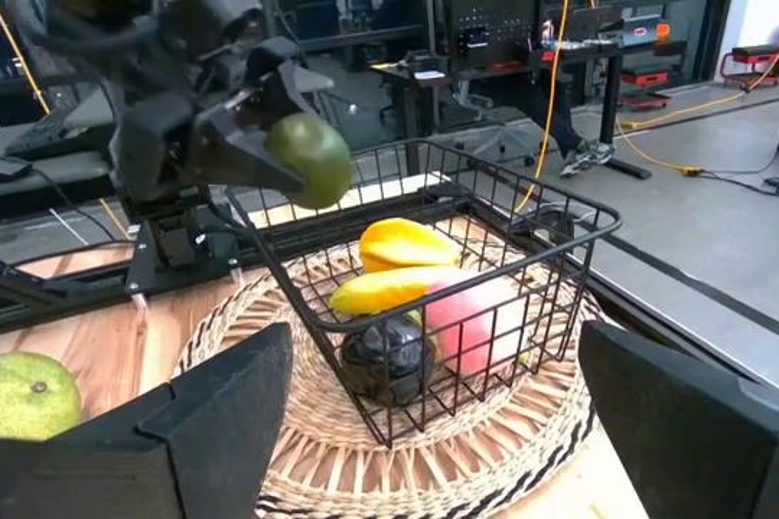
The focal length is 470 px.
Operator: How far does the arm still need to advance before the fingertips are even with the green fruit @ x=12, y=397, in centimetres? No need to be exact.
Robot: Roughly 17 cm
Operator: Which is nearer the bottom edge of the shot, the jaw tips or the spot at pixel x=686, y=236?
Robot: The jaw tips
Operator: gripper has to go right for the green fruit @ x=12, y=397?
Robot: No
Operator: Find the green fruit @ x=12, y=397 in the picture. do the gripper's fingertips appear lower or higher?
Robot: Higher
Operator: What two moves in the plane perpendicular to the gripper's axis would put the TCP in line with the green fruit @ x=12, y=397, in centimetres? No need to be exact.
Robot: Left by 28 cm, down by 15 cm
